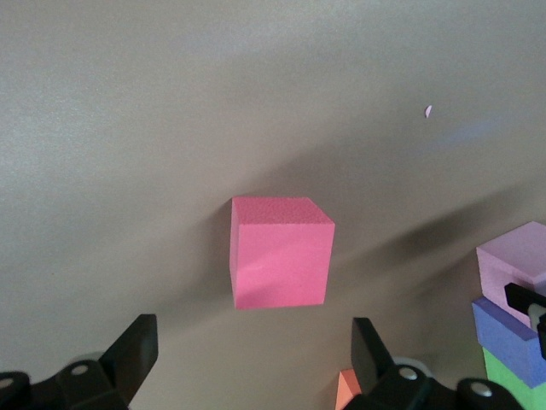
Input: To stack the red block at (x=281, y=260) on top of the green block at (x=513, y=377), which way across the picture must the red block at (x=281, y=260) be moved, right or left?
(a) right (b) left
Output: a
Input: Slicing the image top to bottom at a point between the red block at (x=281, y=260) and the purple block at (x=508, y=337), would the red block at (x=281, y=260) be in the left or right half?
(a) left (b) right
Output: a
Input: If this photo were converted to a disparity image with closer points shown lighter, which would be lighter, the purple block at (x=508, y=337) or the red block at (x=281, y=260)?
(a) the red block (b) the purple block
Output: a
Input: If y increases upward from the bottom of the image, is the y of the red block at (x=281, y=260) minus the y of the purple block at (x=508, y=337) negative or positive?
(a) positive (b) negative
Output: a
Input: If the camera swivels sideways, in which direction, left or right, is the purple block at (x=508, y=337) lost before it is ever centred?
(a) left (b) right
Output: a
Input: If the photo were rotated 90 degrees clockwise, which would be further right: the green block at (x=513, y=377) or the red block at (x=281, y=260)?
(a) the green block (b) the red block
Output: b
